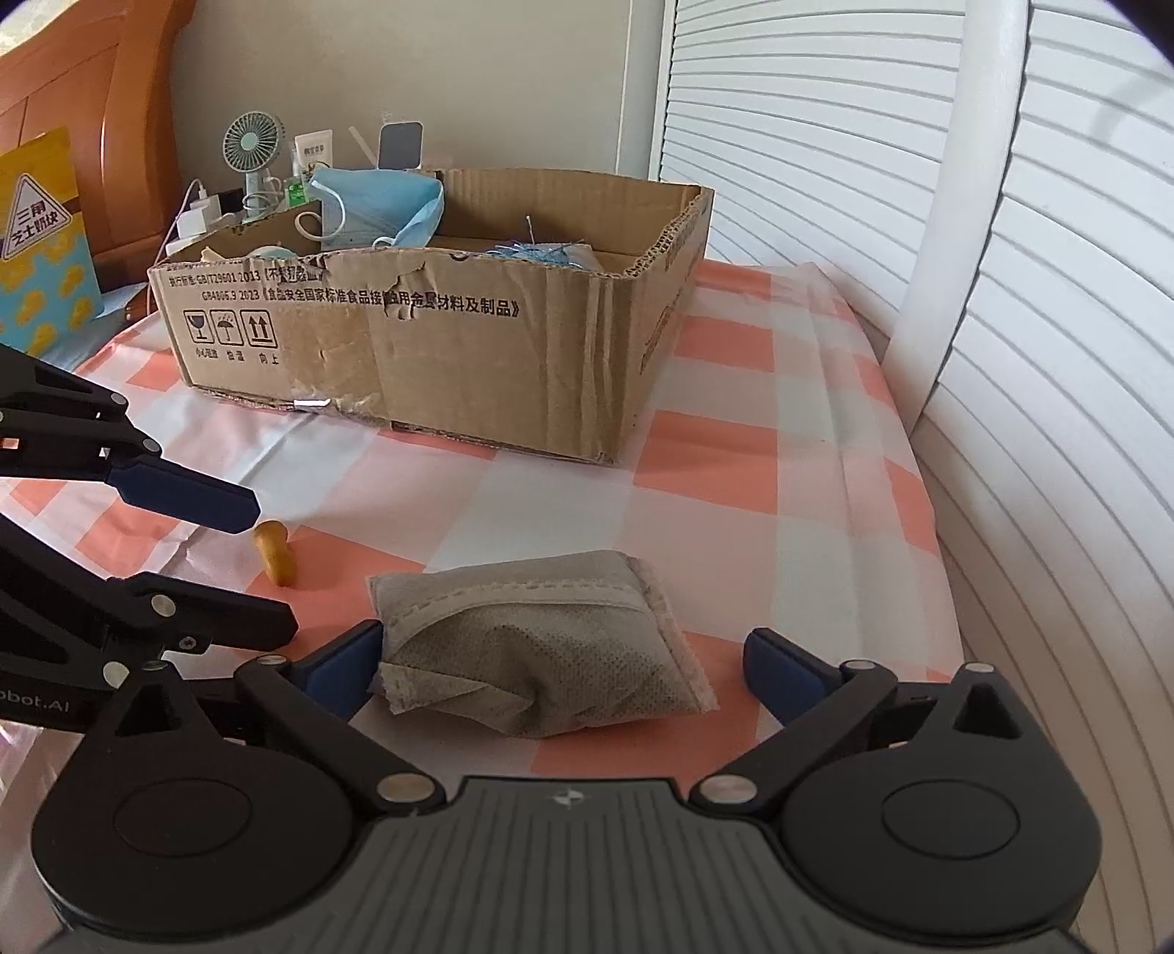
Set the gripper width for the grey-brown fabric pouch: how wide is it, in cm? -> roughly 4.3 cm
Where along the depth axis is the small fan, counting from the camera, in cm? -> roughly 59.9 cm
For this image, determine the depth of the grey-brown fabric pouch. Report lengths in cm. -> roughly 11.7 cm
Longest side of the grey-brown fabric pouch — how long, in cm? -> roughly 7.2 cm
